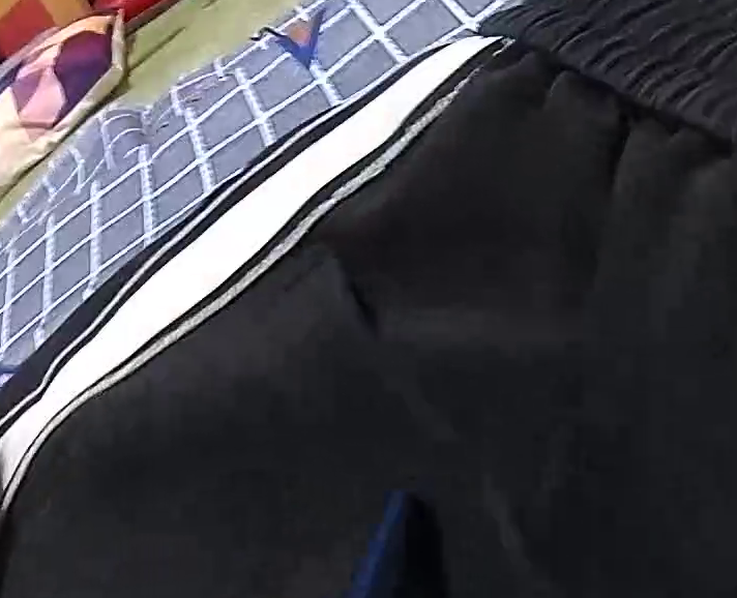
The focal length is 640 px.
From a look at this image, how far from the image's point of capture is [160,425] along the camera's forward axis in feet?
0.583

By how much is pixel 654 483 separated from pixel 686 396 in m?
0.015

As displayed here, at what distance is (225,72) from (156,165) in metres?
0.146

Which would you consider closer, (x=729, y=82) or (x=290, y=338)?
(x=729, y=82)

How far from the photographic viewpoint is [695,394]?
0.291ft

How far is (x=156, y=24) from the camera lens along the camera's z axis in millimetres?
885

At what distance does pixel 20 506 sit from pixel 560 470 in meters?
0.198

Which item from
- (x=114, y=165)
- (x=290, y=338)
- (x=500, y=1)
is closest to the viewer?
(x=290, y=338)

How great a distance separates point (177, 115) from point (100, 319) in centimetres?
27.6

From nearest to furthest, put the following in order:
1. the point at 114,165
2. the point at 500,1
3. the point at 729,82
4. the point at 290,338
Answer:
1. the point at 729,82
2. the point at 290,338
3. the point at 500,1
4. the point at 114,165

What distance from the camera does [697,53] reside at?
0.395 feet

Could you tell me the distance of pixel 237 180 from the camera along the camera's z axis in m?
0.232

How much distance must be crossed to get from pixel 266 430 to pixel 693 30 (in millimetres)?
141

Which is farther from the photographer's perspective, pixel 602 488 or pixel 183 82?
pixel 183 82

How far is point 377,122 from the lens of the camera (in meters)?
0.193

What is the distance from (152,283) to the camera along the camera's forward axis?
0.228 m

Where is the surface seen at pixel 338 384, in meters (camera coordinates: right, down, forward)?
(-0.007, 0.020, 0.149)

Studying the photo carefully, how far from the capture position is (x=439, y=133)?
0.162 m

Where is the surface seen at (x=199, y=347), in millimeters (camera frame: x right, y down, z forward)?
(-52, 14, 190)

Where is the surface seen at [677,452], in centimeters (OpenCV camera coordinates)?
(4.6, 2.4, 8.7)

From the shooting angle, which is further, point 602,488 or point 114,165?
point 114,165

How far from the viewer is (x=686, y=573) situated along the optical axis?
3.11 inches

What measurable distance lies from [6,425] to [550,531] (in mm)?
241
